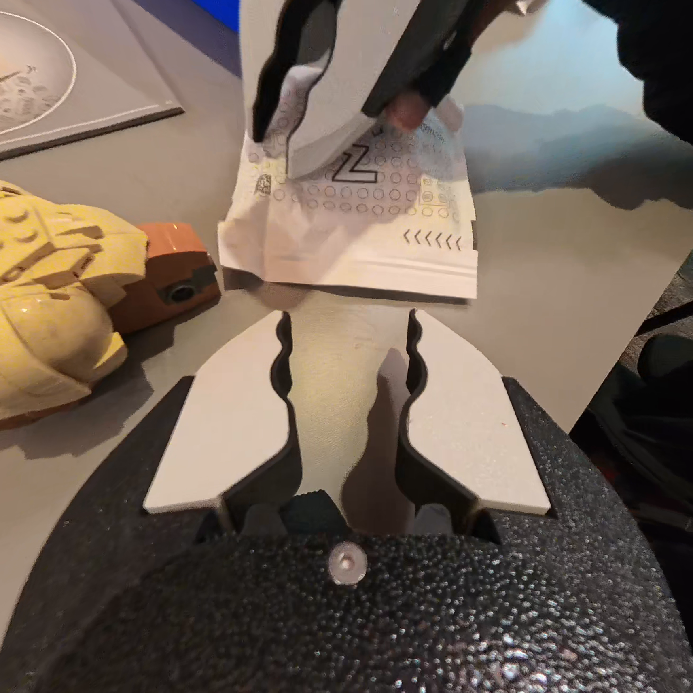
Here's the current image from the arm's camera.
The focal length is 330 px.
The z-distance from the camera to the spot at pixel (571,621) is 1.7in.
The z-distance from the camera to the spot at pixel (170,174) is 7.2in.
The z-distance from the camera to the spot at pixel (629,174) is 9.5in.
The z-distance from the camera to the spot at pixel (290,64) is 5.8in.
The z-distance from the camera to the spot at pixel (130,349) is 5.9in.
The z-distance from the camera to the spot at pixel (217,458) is 2.7in.
